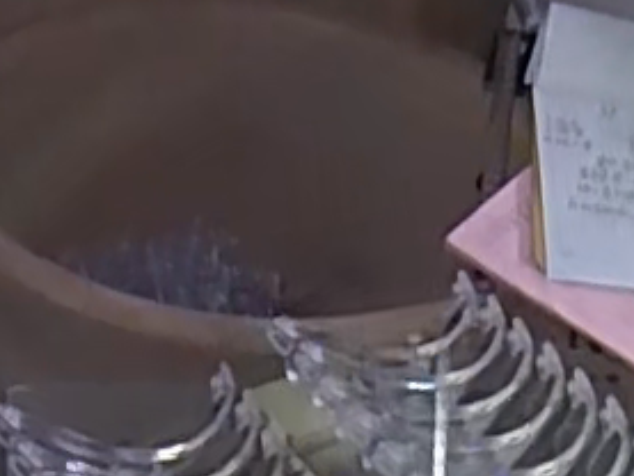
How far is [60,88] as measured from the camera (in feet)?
4.897

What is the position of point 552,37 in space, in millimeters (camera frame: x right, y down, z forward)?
(176, -149, 986)

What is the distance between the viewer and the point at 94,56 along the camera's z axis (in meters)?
1.438

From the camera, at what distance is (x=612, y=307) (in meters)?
0.836

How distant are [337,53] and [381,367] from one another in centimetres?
98.0

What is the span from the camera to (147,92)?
162.9 centimetres

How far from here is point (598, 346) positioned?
81.7cm

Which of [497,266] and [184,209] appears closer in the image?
[497,266]

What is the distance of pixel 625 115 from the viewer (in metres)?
0.960

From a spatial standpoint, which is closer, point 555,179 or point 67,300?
point 555,179

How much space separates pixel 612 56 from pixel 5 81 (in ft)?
2.581

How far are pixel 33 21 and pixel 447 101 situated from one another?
566 mm

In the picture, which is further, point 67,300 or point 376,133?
point 376,133

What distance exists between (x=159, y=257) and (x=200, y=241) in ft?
0.212

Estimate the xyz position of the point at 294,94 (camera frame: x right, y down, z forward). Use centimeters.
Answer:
(-2.9, -18.1, 166.7)

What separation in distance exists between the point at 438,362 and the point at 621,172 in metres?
0.250

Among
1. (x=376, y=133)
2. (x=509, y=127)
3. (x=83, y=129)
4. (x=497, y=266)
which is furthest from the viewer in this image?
(x=376, y=133)

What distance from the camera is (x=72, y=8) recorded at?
1399 mm

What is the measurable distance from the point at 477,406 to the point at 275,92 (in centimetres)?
98.8

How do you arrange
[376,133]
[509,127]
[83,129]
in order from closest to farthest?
[509,127] < [83,129] < [376,133]

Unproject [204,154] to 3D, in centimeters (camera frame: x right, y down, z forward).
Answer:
(-14.5, -10.8, 170.2)

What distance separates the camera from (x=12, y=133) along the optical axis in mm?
1563

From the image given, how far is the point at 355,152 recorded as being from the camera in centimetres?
173.8
